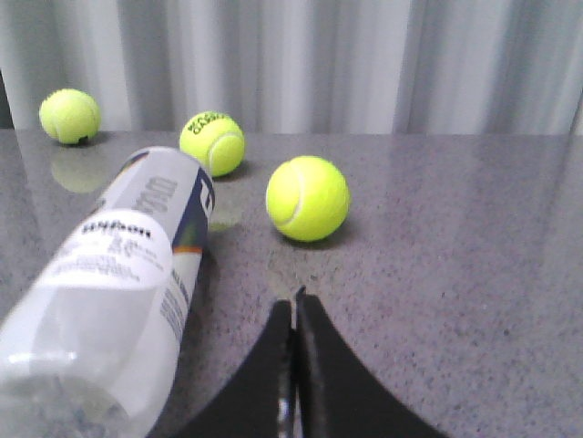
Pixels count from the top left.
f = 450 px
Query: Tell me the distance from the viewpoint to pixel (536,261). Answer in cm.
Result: Roughly 34.3 cm.
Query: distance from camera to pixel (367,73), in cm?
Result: 61.9 cm from the camera.
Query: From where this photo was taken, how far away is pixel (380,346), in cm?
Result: Around 25.7 cm.
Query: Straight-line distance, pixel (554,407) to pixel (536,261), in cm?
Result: roughly 14.6 cm
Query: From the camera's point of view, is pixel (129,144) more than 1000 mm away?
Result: No
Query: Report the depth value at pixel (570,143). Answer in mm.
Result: Approximately 625 mm.
